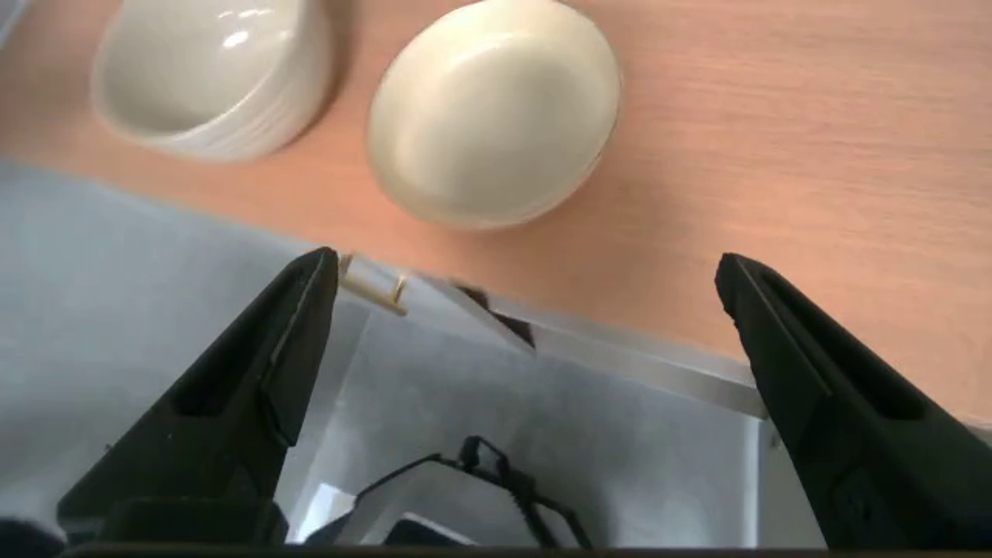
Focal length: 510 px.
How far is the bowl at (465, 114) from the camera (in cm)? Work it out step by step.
Real size ≈ 13.1 cm
Edge pixels: (369, 114), (617, 114)
Size in pixels = 617 − 369 = 248 px
Depth = focal length × real size ÷ size in pixels = 510 × 13.1 ÷ 248 = 26.9 cm
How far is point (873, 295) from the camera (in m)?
0.192
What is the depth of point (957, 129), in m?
0.202
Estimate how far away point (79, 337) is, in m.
0.624
